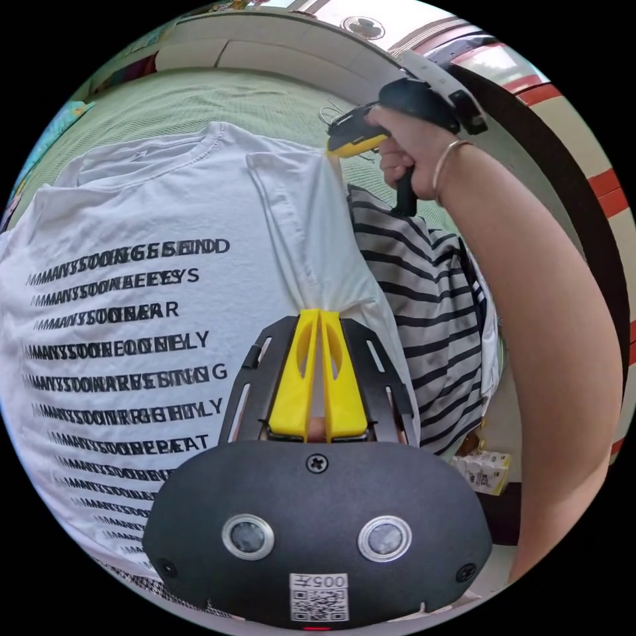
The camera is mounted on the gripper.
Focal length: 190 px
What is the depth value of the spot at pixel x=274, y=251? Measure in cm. I'd estimate 19.0 cm.
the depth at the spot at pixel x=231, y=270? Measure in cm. It's roughly 16.2 cm from the lens.
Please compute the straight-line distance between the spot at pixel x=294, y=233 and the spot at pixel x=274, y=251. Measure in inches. My estimate is 1.2 in.
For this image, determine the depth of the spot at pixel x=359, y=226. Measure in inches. Approximately 8.6 in.
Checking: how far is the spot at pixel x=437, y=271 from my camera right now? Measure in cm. About 30.7 cm from the camera.
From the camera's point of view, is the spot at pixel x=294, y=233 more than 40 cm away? No.
